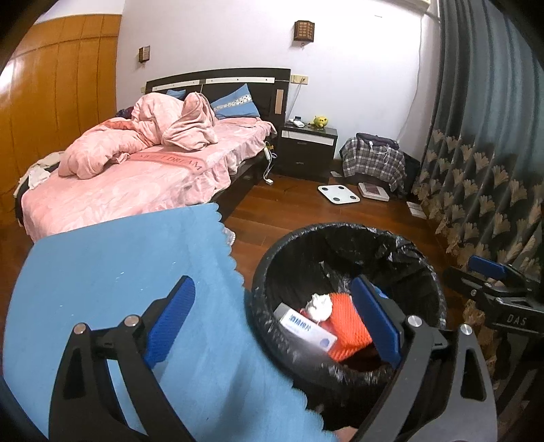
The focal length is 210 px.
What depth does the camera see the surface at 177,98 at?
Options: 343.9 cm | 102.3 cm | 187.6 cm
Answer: 187.6 cm
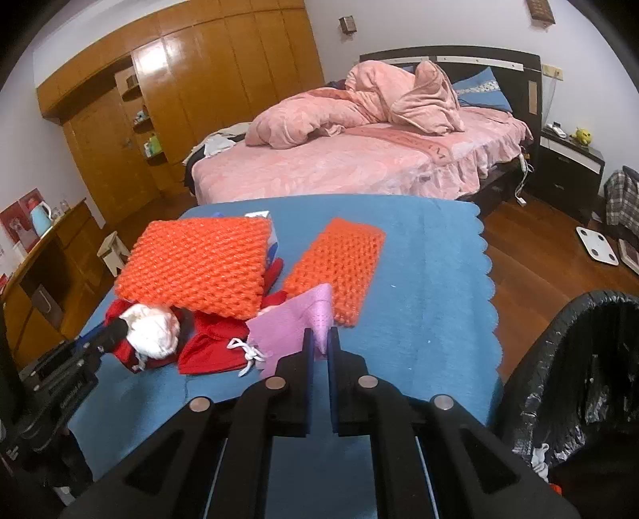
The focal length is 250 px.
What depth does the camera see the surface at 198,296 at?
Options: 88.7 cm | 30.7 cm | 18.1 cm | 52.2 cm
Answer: 18.1 cm
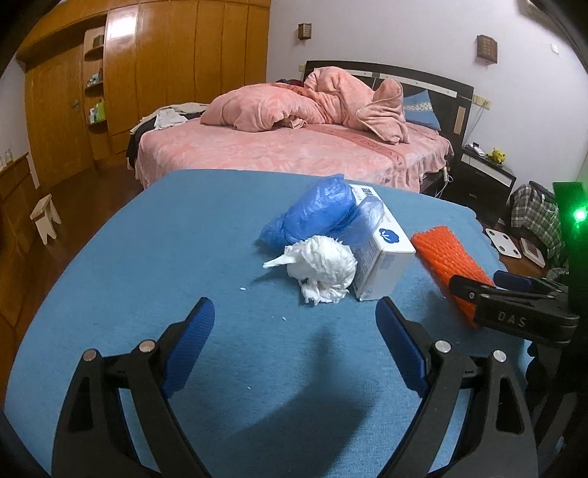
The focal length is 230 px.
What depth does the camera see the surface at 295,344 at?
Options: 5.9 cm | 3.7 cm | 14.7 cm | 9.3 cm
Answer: 14.7 cm
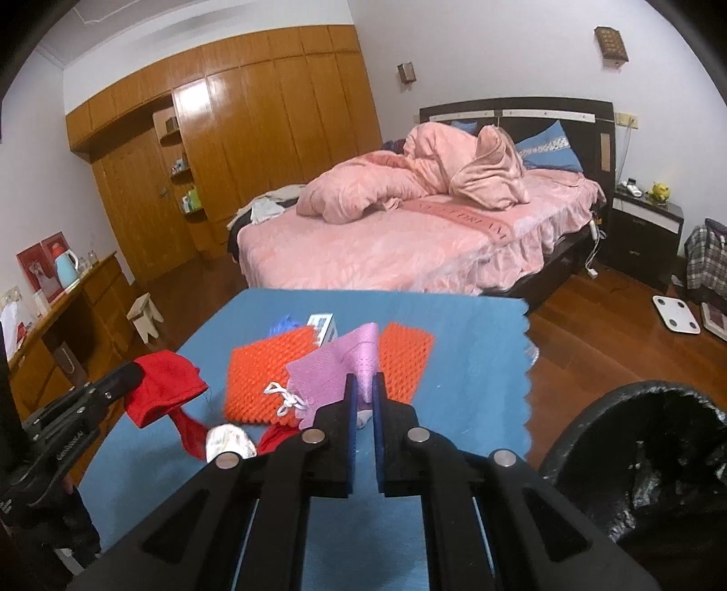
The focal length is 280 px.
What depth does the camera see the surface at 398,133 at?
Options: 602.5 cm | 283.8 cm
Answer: 283.8 cm
